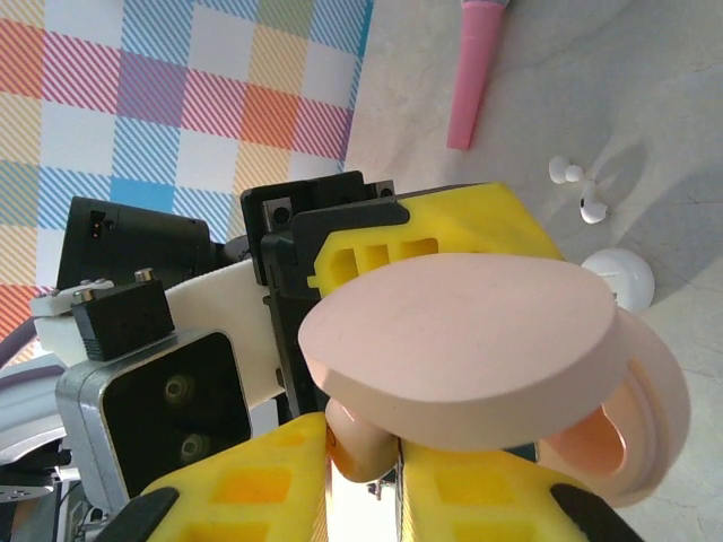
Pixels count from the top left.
**Question:** Let me know the depth of the white case @ x=621, y=277.
A. 10.9 in B. 2.4 in C. 5.1 in D. 1.1 in
**Answer:** A

**Question:** In this picture, how far from the camera is the spot at x=589, y=35?
A. 13.2 in B. 1.7 in C. 3.4 in D. 6.7 in
**Answer:** A

**Question:** Could you check which is nearer to the camera, the spot at x=610, y=85 or the spot at x=411, y=178?
A. the spot at x=411, y=178 B. the spot at x=610, y=85
**Answer:** B

